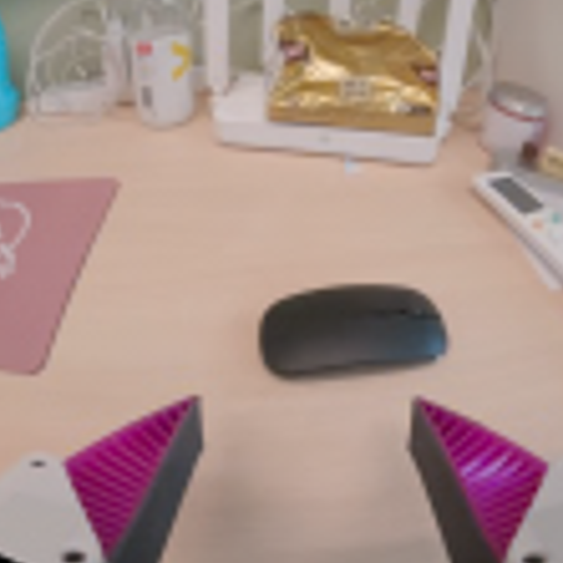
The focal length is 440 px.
need distance the surface at (58,119) to the surface at (286,220)
(in inches)
roughly 14.0in
need distance the surface at (311,327) to the surface at (169,195)
(in inches)
roughly 7.6in
need distance the surface at (159,352) to the surface at (93,251)
(in inches)
roughly 4.4in
The surface at (93,251) closer than the surface at (311,327)?
No
Depth ordering question: the surface at (286,220) in front of the surface at (58,119) relative to the camera?
Yes
Depth reading at the surface at (423,509)? (in inches)
It's 7.6in away.
Work out how far the surface at (169,195) is from the camera's viewpoint. (in inches)
Looks like 14.6in.
How far does the surface at (159,352) lie from the point of view of this shot? (in inches)
Somewhere near 10.3in.
